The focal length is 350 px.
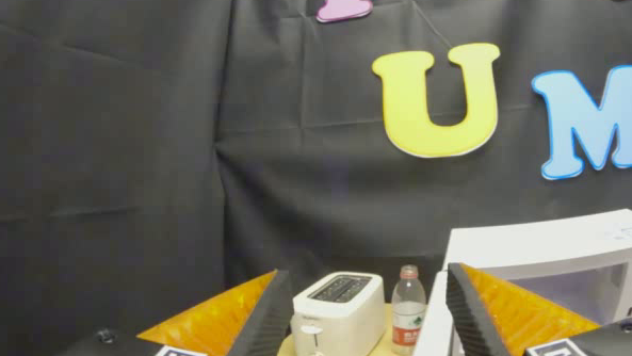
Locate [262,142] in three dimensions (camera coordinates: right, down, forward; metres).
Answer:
(-0.158, -0.115, 0.988)

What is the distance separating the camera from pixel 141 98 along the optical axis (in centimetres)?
78.6

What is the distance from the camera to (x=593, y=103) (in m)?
0.647

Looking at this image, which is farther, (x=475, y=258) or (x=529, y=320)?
(x=475, y=258)

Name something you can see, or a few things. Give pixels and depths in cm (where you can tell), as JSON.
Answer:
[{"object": "microwave", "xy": [590, 261], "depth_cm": 38.4}, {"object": "white toaster", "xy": [337, 319], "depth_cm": 54.4}, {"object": "small water bottle", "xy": [408, 309]}]

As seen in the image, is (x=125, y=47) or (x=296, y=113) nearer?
(x=125, y=47)

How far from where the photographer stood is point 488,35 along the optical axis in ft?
2.467

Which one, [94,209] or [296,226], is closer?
[94,209]

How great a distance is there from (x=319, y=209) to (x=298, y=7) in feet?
2.425

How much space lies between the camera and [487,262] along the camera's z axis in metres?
0.472

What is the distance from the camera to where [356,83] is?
893mm

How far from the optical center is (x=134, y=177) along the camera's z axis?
76.8cm

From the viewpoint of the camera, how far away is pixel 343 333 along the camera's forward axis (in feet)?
1.791

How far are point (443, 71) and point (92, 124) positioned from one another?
889 millimetres

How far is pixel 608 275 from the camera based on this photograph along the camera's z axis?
413 millimetres

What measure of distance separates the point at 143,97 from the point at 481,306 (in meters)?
0.898

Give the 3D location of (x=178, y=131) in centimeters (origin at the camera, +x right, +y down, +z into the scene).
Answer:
(-39.3, -13.2, 90.5)

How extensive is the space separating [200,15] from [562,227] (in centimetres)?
121.2
